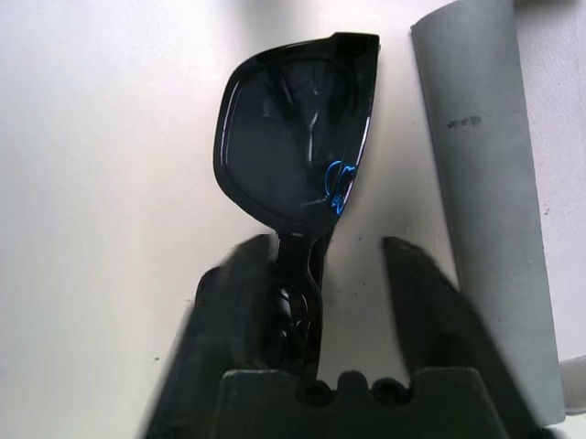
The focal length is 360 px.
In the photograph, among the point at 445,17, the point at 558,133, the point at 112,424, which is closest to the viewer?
the point at 445,17

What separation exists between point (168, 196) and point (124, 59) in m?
0.050

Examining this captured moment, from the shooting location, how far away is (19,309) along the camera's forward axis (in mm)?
145

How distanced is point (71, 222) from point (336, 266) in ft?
0.345

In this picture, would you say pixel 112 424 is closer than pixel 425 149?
No

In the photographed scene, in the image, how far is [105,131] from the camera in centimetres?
13.2

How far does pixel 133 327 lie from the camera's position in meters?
0.151

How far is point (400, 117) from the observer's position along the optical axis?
0.442ft

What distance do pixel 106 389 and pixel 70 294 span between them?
4.7cm

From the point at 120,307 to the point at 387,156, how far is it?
12.3cm

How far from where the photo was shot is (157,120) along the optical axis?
131mm

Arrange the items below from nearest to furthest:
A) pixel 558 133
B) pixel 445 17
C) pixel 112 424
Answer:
pixel 445 17
pixel 558 133
pixel 112 424

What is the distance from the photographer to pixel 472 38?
0.111 metres

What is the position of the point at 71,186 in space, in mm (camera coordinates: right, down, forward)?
(-82, -12, 136)

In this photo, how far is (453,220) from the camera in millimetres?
142

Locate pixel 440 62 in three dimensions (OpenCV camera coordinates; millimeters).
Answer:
(51, -52, 121)

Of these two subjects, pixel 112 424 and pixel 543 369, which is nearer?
pixel 543 369

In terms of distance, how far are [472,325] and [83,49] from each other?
0.147 metres

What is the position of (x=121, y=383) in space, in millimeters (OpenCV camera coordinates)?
(-73, 73, 157)

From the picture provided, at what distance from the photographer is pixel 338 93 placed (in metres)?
0.118

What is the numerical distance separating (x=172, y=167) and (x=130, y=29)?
0.049 metres

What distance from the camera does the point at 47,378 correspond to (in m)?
0.155
